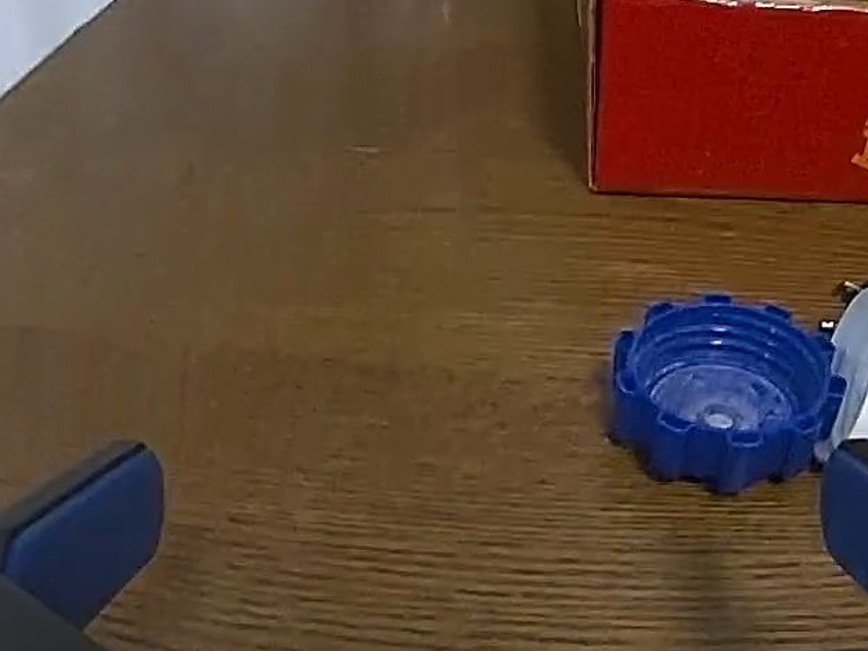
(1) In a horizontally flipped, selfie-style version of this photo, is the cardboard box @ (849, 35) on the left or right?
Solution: left
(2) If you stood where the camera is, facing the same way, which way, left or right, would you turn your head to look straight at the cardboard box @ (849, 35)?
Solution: right
